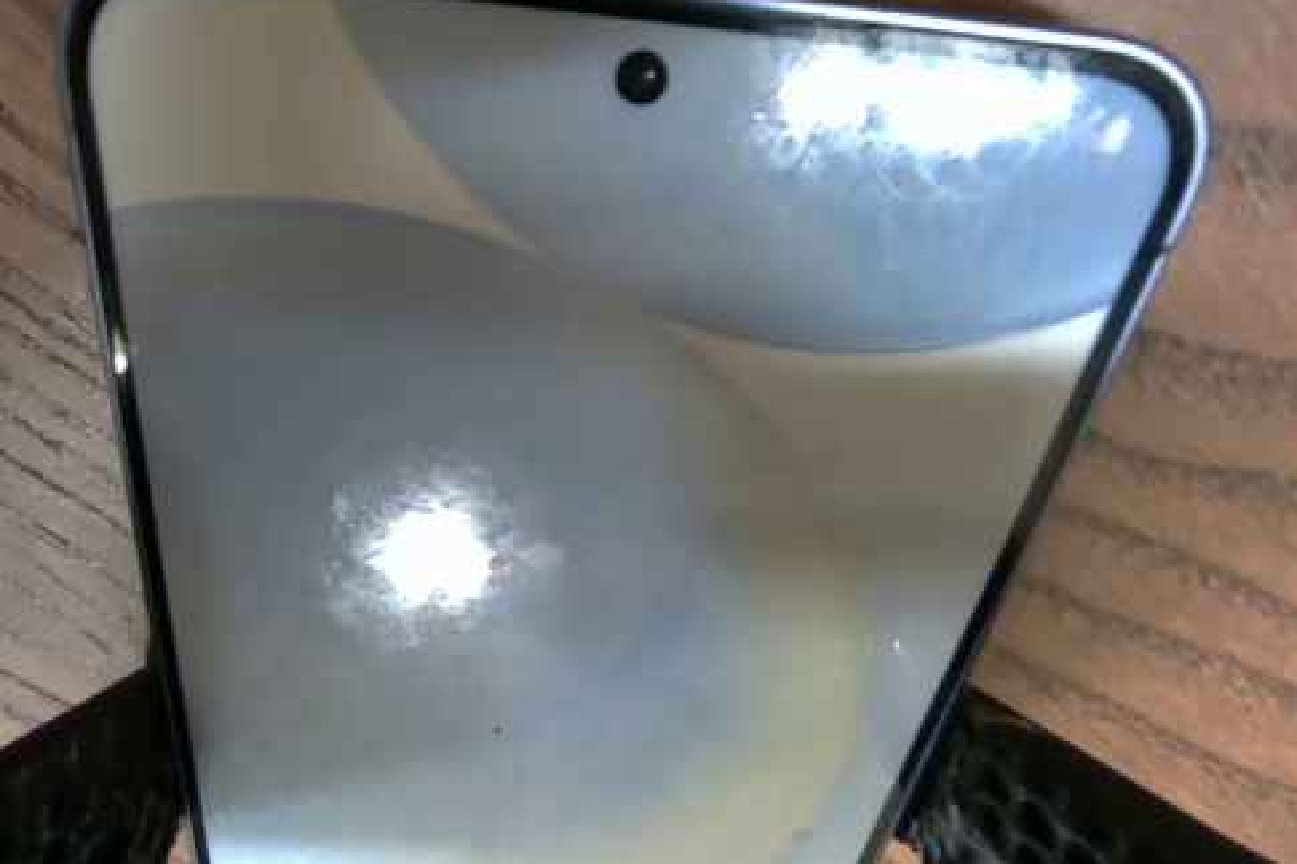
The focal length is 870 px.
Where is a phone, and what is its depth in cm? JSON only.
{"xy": [624, 276], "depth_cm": 6.7}
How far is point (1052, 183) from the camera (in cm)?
6.4
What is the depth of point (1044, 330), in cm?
6.9
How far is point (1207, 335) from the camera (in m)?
0.07
